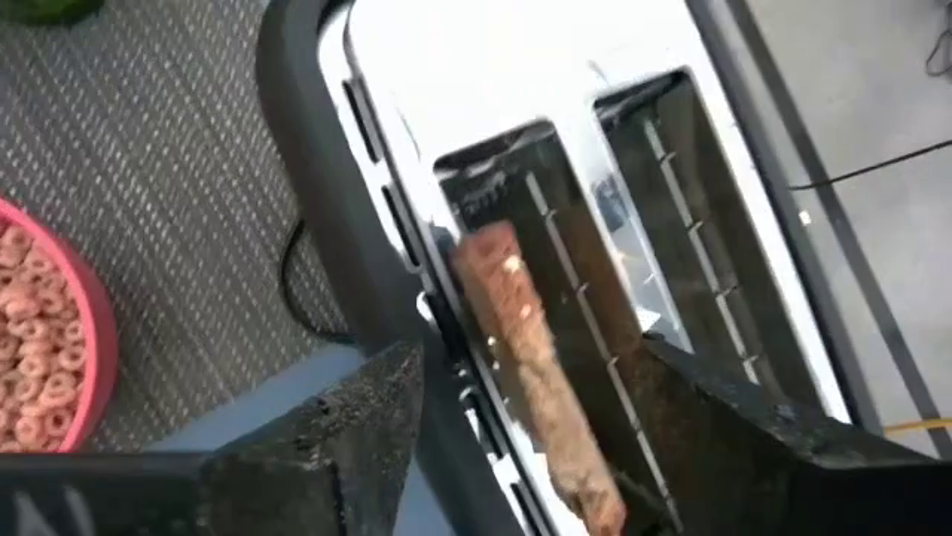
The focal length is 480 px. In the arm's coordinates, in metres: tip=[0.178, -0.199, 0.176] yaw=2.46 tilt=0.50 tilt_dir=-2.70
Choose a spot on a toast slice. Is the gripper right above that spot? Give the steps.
Toast slice: at (530, 358)
Where the gripper would land: (515, 350)
Gap right in the image: about 0.004 m
Gap up in the image: about -0.002 m
Image right, in the arm's axes = (cos(yaw), sin(yaw)) = (cos(2.46), sin(2.46)) = (-0.777, 0.630)
Image up, in the arm's axes = (-sin(yaw), cos(yaw)) = (-0.630, -0.777)
Move = gap right * image right + gap up * image up = 0.004 * (-0.777, 0.630) + (-0.002) * (-0.630, -0.777) = (-0.002, 0.004) m
New position = tip + move = (0.178, -0.199) + (-0.002, 0.004) = (0.176, -0.195) m
Length of the move = sqrt((-0.002)^2 + 0.004^2) = 0.004 m
Lined up (within 0.02 m)? 0.004 < 0.02, so yes
